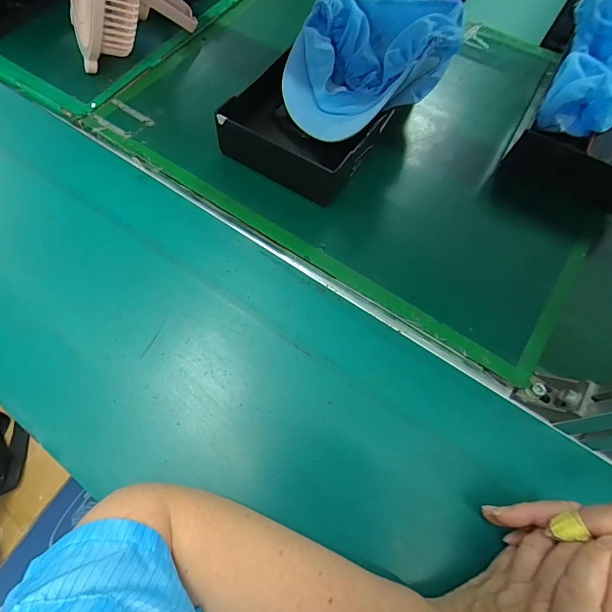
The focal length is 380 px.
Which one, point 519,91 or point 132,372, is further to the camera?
point 519,91

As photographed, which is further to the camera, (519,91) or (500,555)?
(519,91)

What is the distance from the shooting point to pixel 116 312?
15.42 inches

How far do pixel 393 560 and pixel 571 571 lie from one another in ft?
0.405

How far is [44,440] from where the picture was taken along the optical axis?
1.080ft

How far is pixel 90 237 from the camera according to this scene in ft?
1.386

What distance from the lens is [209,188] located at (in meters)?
0.450

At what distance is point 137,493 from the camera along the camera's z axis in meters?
0.262

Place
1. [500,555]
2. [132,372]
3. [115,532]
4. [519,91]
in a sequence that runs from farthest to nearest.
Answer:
[519,91] → [132,372] → [500,555] → [115,532]

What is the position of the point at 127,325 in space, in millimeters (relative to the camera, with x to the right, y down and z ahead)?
(-193, 22, 386)

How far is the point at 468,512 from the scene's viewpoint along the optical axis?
1.133 ft

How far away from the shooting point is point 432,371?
0.400 metres

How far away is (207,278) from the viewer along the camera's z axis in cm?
41.9

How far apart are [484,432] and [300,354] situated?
18.3cm

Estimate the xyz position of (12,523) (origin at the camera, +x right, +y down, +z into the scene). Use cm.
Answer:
(-35.6, 26.4, 41.5)

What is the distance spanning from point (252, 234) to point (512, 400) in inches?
12.41

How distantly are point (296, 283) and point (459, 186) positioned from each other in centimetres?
24.9

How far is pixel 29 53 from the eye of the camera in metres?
0.511

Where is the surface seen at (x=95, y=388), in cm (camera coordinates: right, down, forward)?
(-21.2, 8.3, 35.6)

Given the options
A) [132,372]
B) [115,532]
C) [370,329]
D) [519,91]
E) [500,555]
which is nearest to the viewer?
[115,532]

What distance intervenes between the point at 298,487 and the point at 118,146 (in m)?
0.453

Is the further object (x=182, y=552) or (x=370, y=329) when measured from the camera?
(x=370, y=329)

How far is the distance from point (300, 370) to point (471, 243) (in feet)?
0.890
